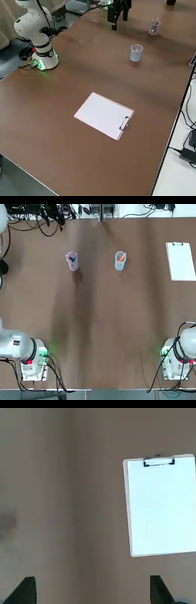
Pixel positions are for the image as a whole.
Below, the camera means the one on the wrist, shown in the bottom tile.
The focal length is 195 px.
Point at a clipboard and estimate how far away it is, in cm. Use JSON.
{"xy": [162, 506], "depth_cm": 61.5}
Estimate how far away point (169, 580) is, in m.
0.629
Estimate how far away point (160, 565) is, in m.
0.627
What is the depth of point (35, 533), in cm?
62.0
